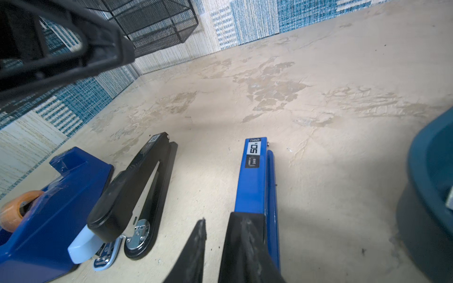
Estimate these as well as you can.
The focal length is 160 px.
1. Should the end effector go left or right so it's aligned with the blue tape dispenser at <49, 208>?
left
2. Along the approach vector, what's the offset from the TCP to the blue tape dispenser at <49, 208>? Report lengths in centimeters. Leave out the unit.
6.9
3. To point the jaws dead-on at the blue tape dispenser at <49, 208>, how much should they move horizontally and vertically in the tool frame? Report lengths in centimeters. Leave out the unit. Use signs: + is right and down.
(-19.7, 5.9)
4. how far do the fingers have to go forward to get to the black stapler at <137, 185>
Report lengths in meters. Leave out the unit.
0.074
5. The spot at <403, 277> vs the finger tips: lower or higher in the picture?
lower
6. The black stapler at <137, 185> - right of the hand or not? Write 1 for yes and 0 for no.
0
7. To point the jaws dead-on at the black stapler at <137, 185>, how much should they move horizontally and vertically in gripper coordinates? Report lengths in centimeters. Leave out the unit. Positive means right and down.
(-9.3, 3.3)
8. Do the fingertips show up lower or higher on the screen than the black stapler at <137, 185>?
lower
